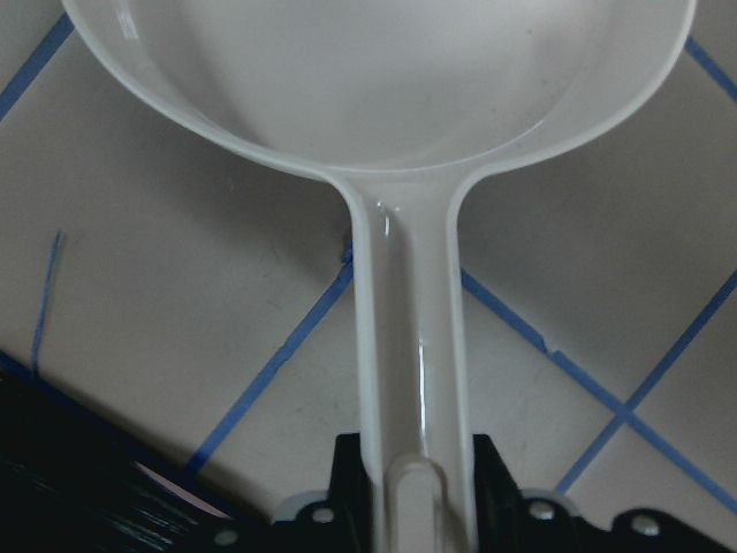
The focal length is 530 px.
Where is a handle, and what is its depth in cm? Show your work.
Pixel: (416, 434)
Edges: (359, 370), (465, 365)
Size in the image = sqrt((465 - 359)^2 + (370 - 365)^2) = 106 px
Actual size: about 2.9 cm
Depth = focal length * actual size / size in the image = 530 * 2.9 / 106 = 14.5 cm
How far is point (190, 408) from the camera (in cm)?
37.0
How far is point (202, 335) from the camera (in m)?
0.36
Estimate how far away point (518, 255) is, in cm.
39.0
